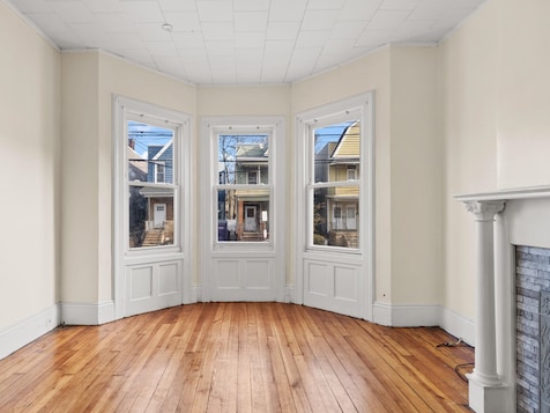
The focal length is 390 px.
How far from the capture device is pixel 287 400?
2.37 m

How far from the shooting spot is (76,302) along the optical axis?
3861 mm

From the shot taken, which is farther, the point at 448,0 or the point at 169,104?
the point at 169,104

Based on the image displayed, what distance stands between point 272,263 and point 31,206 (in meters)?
2.89

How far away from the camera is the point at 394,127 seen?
13.6 feet

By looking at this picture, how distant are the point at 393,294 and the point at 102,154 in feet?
11.1

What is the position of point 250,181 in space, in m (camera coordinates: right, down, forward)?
(-0.34, -0.34, 5.18)

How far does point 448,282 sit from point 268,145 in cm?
269

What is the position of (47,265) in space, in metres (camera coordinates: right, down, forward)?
(-2.25, 0.58, 3.63)

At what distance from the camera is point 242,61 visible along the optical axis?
14.4 feet

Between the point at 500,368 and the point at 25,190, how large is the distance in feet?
12.5

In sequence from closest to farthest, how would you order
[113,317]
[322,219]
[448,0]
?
[448,0]
[113,317]
[322,219]

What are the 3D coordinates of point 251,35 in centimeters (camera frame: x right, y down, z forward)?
(-24, -164, 379)

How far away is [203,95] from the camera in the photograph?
5.09 m

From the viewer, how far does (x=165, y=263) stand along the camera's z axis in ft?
15.3

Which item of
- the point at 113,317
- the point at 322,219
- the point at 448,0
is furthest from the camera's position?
the point at 322,219

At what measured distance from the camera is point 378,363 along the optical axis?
3.03 metres

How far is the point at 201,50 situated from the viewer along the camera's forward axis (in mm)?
4066

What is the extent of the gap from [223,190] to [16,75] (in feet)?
8.67

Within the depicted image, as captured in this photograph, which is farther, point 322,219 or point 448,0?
point 322,219

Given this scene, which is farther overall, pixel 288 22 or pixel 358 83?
pixel 358 83

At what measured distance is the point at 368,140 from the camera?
172 inches

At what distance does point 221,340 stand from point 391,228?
2046 millimetres
